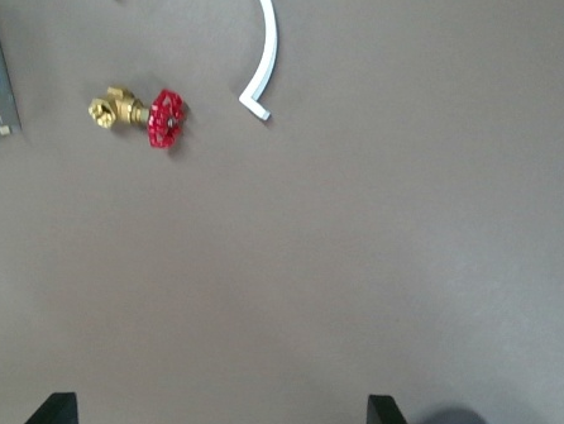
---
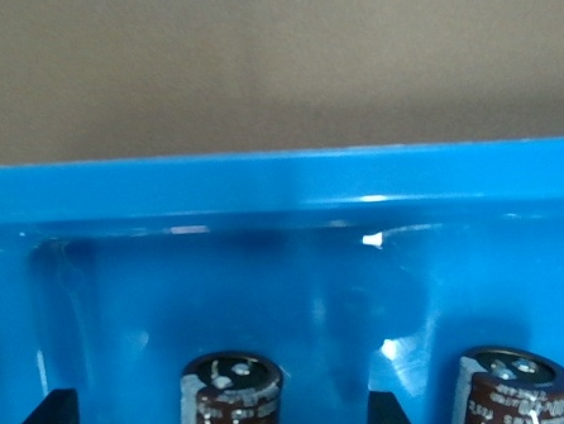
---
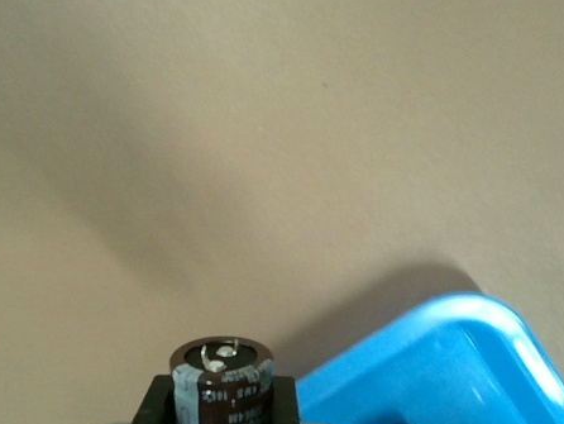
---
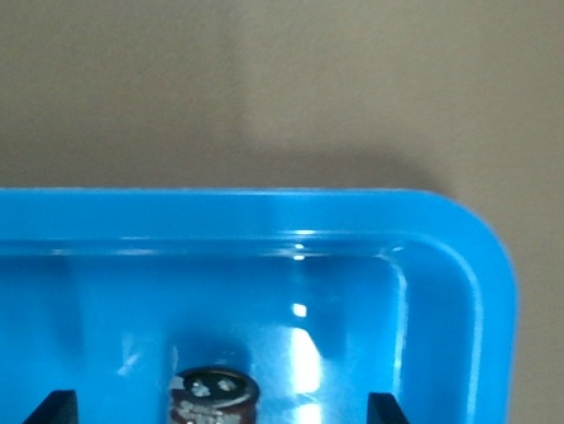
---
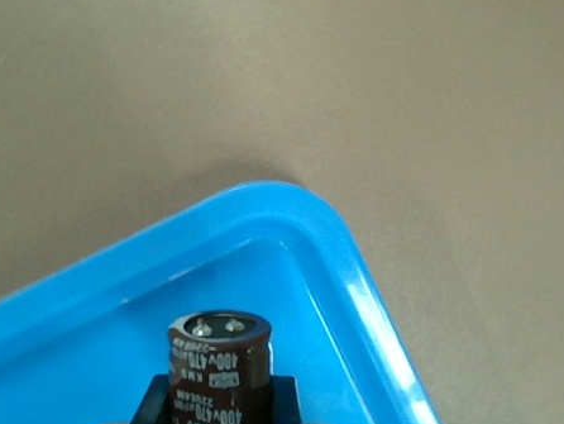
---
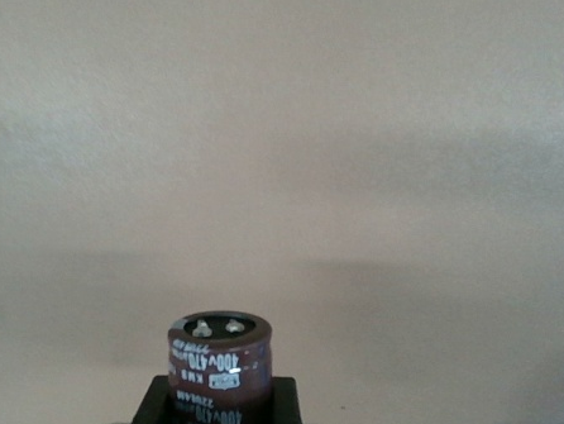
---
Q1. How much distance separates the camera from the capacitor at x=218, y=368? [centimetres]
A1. Approximately 12.5 centimetres.

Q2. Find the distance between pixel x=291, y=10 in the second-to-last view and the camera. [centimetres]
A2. 21.5 centimetres from the camera.

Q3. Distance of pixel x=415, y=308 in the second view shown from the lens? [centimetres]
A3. Pixel x=415, y=308 in the second view shown sits about 15.5 centimetres away.

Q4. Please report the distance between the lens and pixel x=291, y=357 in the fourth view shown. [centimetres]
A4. Maybe 17.4 centimetres.

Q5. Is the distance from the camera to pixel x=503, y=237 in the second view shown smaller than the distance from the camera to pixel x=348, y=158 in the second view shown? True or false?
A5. False.

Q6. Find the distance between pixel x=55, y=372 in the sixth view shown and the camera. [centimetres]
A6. Close to 26.5 centimetres.

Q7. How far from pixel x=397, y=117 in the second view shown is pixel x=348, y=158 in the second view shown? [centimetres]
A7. It's about 3.8 centimetres.

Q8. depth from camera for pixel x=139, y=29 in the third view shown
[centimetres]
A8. That's 25.2 centimetres.

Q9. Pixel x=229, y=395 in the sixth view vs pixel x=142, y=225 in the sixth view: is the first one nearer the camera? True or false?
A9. True.

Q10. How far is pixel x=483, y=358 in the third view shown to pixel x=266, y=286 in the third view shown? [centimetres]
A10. I'd say 12.7 centimetres.

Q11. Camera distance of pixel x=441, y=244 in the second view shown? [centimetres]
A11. Estimated at 15.2 centimetres.

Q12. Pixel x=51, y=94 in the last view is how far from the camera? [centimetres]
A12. About 24.4 centimetres from the camera.

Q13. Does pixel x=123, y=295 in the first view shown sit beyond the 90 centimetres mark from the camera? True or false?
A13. False.

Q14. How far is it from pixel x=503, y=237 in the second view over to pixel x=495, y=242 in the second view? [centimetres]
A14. Around 0.3 centimetres.

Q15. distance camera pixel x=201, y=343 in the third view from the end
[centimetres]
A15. Around 17.0 centimetres.

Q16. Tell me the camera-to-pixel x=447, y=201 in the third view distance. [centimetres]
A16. Pixel x=447, y=201 in the third view sits about 26.3 centimetres away.

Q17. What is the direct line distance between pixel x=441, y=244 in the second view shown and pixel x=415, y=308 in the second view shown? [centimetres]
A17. Approximately 2.2 centimetres.

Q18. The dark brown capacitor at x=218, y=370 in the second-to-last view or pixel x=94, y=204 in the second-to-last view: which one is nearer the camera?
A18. That's the dark brown capacitor at x=218, y=370 in the second-to-last view.

